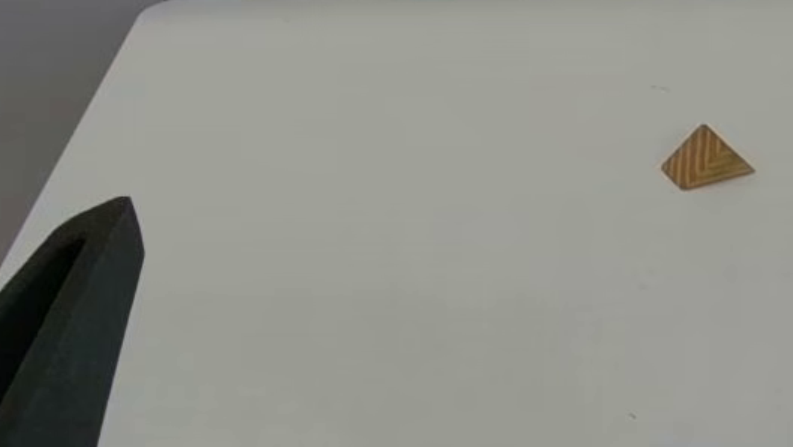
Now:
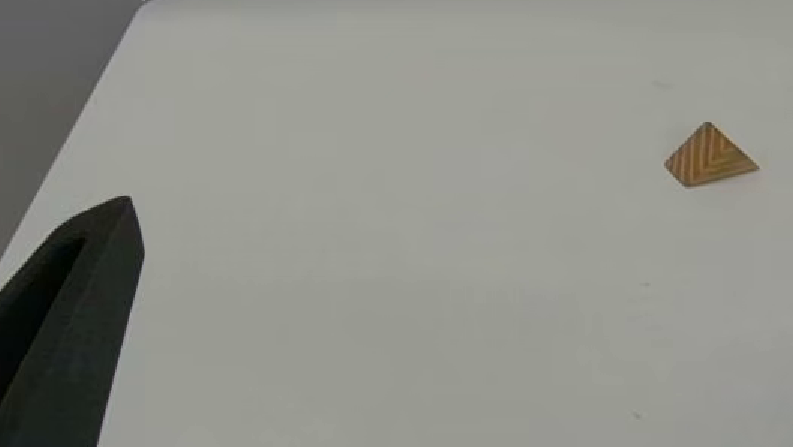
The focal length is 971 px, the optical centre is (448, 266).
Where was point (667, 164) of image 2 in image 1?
[664, 167]
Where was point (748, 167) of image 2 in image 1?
[744, 169]
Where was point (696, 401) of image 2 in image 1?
[693, 403]
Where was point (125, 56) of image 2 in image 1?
[124, 61]
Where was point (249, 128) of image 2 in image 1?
[248, 132]
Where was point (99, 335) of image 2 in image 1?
on the gripper
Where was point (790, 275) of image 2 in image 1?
[787, 277]
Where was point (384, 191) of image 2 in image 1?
[383, 195]
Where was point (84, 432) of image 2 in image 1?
on the gripper
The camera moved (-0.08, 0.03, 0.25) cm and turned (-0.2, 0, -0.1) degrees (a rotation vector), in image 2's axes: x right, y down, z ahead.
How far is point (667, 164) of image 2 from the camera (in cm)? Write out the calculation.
Match in image 1: (664, 167)
Lens distortion: small
Without the rotation = (664, 167) rotated by (0.2, 0, 0.1) degrees = (664, 164)
Parallax in x = 664 - 667 = -3 px, too small to triangulate
Depth by eye ≈ 54.8 cm
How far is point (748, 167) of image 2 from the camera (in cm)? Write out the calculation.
Match in image 1: (744, 169)
Lens distortion: small
Without the rotation = (744, 169) rotated by (0.2, 0, 0.1) degrees = (744, 166)
Parallax in x = 744 - 748 = -4 px, too small to triangulate
Depth by eye ≈ 54.1 cm
